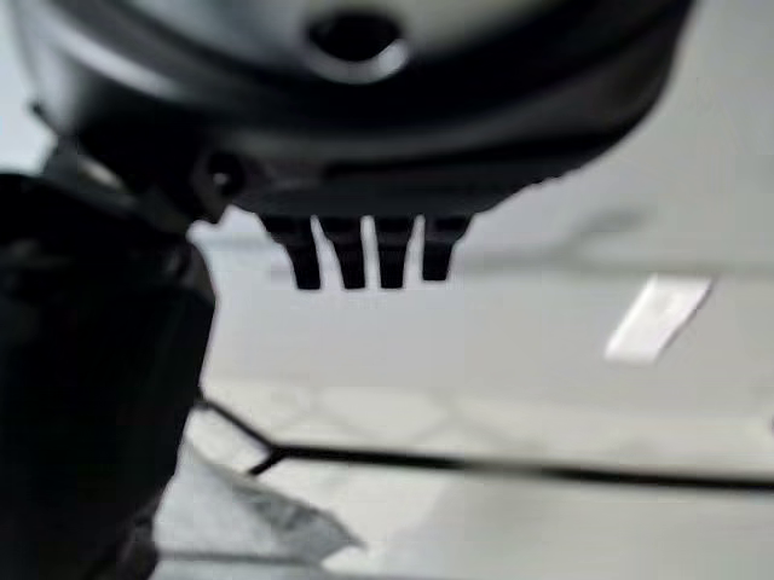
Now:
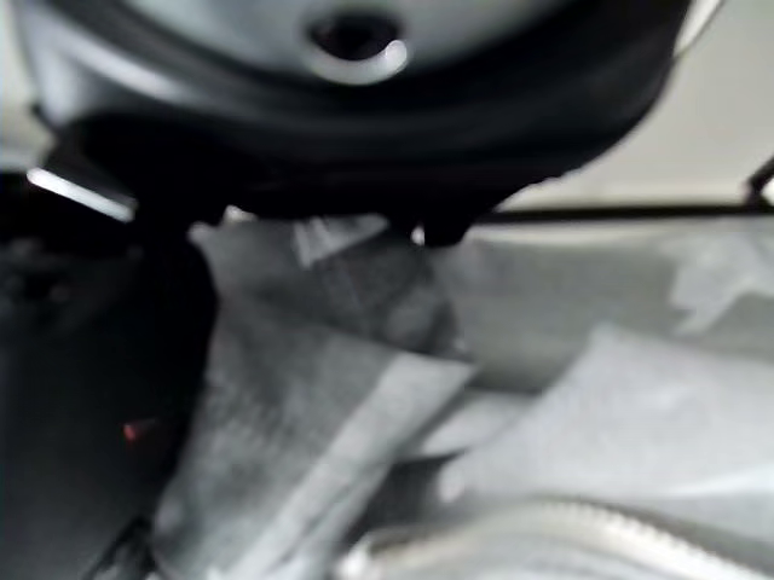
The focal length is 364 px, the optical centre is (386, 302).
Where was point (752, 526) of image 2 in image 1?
out of view
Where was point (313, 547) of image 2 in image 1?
out of view
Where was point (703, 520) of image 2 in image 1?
out of view
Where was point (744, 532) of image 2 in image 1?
out of view
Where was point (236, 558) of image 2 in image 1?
out of view
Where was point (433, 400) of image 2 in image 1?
out of view
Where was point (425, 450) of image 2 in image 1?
out of view
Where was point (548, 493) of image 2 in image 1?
out of view
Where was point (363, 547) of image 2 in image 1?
out of view
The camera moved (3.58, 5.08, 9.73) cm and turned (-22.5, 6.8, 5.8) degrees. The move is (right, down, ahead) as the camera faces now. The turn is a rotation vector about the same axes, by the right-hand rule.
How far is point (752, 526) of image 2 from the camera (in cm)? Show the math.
Match in image 1: out of view, so can't triangulate
Estimated depth ~ 6.9 cm
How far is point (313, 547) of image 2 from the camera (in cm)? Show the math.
Match in image 1: out of view, so can't triangulate
Estimated depth ~ 8.9 cm
